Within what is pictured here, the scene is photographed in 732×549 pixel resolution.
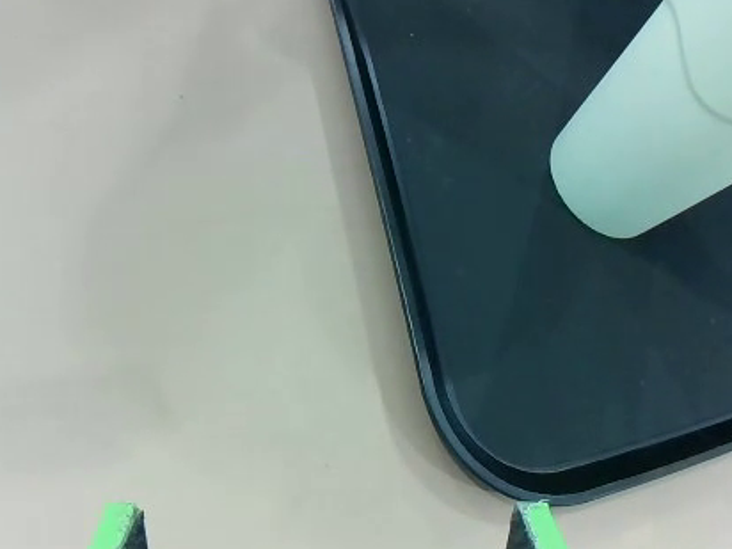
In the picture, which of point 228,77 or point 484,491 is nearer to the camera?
point 484,491

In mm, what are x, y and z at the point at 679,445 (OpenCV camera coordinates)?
(151, 78, 274)

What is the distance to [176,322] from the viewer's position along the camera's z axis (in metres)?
0.250

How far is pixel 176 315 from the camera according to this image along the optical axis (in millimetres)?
251

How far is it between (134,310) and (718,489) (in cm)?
28.9

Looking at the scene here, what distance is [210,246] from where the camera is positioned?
10.38 inches

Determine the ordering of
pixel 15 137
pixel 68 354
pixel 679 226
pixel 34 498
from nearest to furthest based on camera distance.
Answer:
1. pixel 34 498
2. pixel 68 354
3. pixel 15 137
4. pixel 679 226

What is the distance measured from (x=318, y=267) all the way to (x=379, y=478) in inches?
3.60

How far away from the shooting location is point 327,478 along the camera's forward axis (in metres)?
0.242

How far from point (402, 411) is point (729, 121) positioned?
0.172 meters

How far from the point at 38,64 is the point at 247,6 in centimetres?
11.1

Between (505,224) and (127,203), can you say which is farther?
(505,224)

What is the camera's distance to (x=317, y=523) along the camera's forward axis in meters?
0.235

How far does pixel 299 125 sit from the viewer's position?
0.294m

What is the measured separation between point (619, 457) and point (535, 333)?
69 mm

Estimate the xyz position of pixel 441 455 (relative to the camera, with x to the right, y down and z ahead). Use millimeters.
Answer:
(31, 74, 255)

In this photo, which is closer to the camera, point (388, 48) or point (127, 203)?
point (127, 203)

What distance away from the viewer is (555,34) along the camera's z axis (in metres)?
0.352

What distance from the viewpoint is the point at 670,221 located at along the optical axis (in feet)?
1.061

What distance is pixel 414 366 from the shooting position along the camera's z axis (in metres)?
0.266

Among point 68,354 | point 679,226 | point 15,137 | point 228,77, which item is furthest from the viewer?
point 679,226

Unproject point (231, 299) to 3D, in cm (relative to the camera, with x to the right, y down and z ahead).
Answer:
(-5.5, 1.0, 25.8)

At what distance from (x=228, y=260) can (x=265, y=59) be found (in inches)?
4.25
